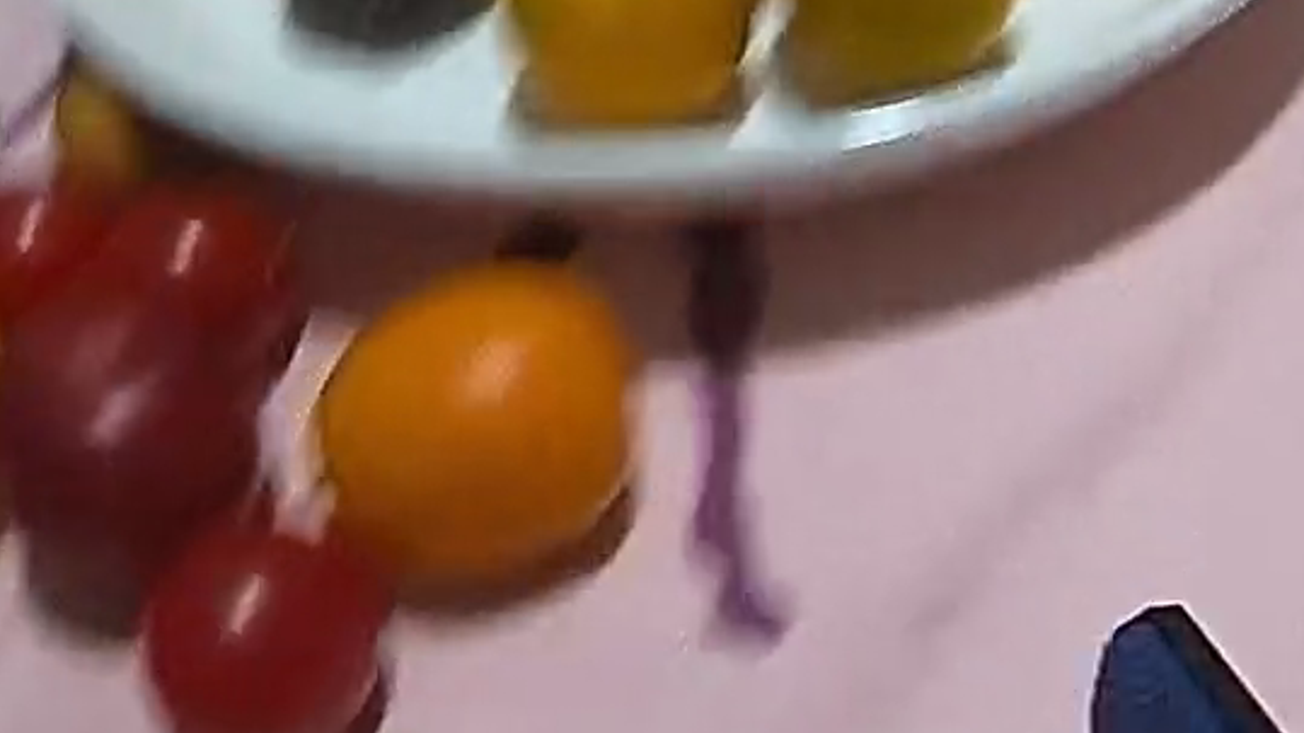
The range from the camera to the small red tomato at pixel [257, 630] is 0.163 m.
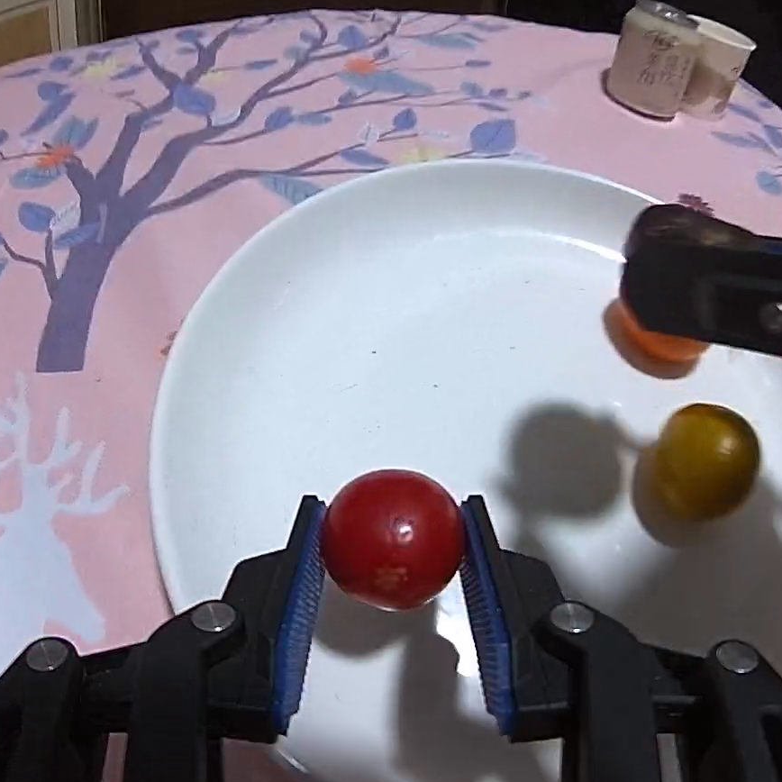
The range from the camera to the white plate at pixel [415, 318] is 0.208 m.
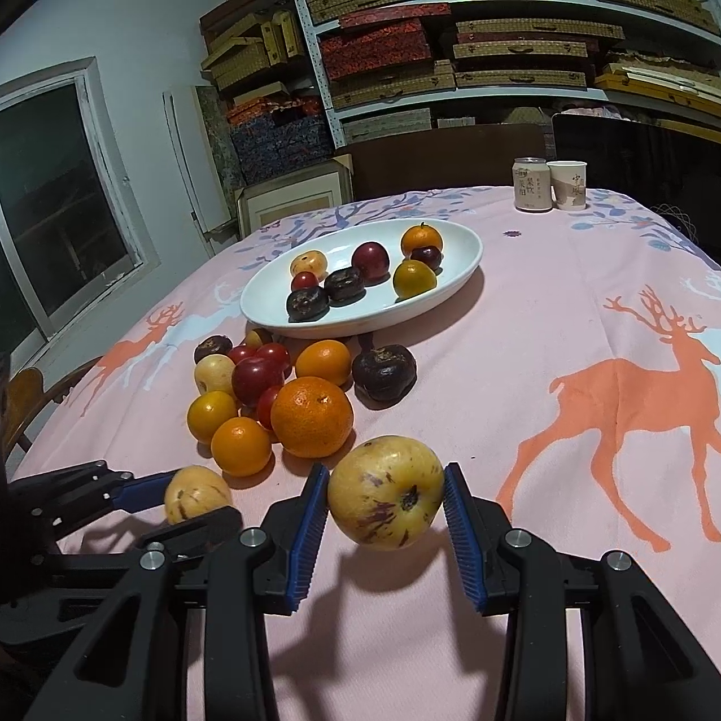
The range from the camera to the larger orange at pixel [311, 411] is 0.183 m.
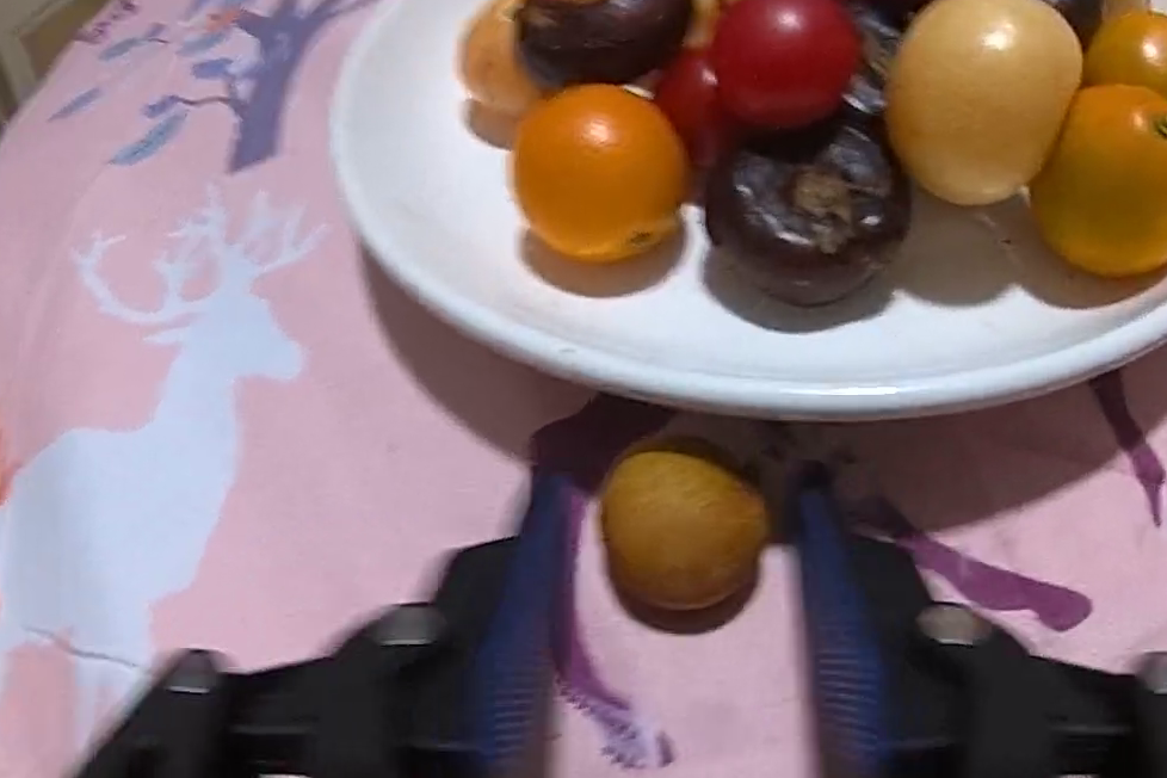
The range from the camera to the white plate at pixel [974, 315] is 0.136 m.
